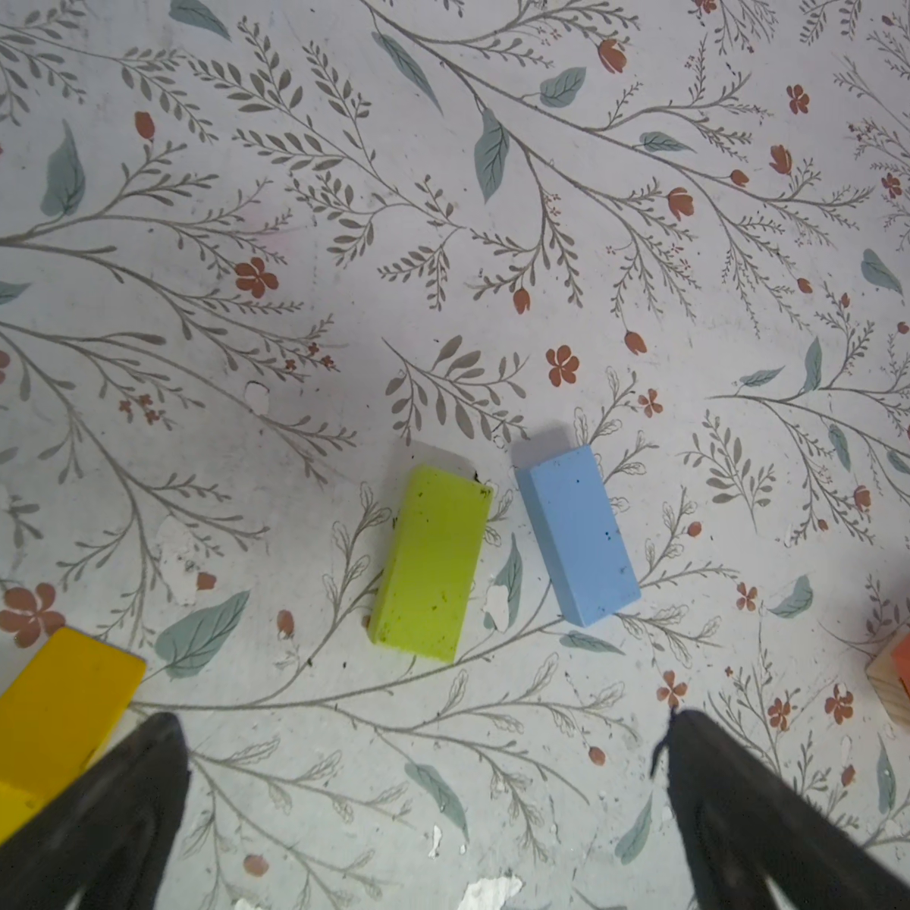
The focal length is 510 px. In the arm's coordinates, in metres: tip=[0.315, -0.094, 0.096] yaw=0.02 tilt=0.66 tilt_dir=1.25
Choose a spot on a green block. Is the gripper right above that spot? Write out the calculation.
Green block: at (432, 560)
Going straight down, the gripper lands at: (362, 640)
Gap right in the image ≈ 0.023 m
Gap up in the image ≈ 0.027 m
Image right, in the arm's axes = (cos(yaw), sin(yaw)) = (cos(0.02), sin(0.02)) = (1.000, 0.020)
Image up, in the arm's axes = (-sin(yaw), cos(yaw)) = (-0.020, 1.000)
Move = gap right × image right + gap up × image up = 0.023 × (1.000, 0.020) + 0.027 × (-0.020, 1.000) = (0.022, 0.027) m
Goal = tip + move = (0.315, -0.094) + (0.022, 0.027) = (0.337, -0.067) m
Distance to move = √(0.022² + 0.027²) = 0.035 m
Lined up (within 0.02 m)? 0.035 ≥ 0.02, so no
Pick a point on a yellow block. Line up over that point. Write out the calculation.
Yellow block: at (44, 725)
Going straight down, the gripper lands at: (362, 640)
Gap right in the image ≈ -0.089 m
Gap up in the image ≈ -0.013 m
Image right, in the arm's axes = (cos(yaw), sin(yaw)) = (cos(0.02), sin(0.02)) = (1.000, 0.020)
Image up, in the arm's axes = (-sin(yaw), cos(yaw)) = (-0.020, 1.000)
Move = gap right × image right + gap up × image up = -0.089 × (1.000, 0.020) + (-0.013) × (-0.020, 1.000) = (-0.089, -0.015) m
Goal = tip + move = (0.315, -0.094) + (-0.089, -0.015) = (0.226, -0.109) m
Distance to move = √((-0.089)² + (-0.015)²) = 0.090 m
Lined up already (within 0.02 m)? 0.090 ≥ 0.02, so no
